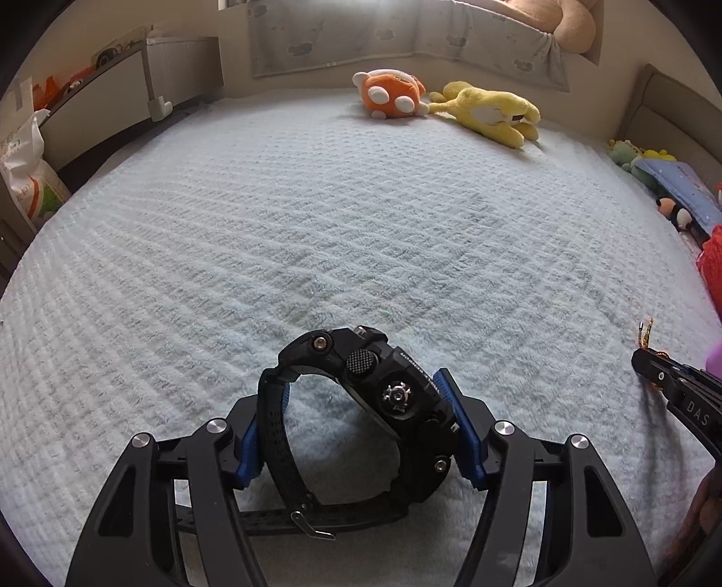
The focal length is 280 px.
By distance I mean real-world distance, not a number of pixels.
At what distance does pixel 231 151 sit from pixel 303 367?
37.2 cm

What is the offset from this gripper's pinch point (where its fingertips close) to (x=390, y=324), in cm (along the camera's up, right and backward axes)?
(2.3, 1.6, -2.1)

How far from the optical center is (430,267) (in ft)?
0.592

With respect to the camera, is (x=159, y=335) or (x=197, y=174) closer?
(x=159, y=335)

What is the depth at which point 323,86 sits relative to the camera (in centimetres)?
68.9

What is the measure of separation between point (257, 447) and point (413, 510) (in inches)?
2.77

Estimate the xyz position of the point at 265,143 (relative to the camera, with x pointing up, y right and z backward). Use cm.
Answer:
(22.5, -13.6, -32.9)

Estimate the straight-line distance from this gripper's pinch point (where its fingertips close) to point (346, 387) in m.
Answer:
0.058

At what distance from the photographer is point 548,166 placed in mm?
357

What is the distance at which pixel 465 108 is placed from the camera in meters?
0.389

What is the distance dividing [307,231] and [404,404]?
6.30 inches

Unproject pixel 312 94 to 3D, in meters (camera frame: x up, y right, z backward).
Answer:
(0.570, -0.134, -0.595)

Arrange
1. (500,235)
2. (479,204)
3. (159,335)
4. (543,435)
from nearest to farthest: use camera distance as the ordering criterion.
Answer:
(543,435) < (159,335) < (500,235) < (479,204)

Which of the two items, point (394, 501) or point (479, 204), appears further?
point (479, 204)

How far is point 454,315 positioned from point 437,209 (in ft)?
0.376

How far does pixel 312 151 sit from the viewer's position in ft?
0.985

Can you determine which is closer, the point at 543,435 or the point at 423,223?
the point at 543,435

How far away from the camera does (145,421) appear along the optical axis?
4.12 inches

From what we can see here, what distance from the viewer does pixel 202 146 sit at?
0.346 meters

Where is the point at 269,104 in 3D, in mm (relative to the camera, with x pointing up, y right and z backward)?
(492, -228, -532)

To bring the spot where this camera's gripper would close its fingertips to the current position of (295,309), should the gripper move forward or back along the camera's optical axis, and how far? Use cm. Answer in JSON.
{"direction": "forward", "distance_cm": 2.4}

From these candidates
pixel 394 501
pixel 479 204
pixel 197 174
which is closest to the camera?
pixel 394 501

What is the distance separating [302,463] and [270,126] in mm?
486

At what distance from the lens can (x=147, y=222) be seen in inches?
8.42

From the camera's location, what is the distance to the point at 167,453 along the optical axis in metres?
0.061

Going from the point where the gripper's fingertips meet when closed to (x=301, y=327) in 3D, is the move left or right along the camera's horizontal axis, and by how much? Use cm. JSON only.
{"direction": "left", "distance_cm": 3.2}

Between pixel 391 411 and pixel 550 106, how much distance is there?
4.165 ft
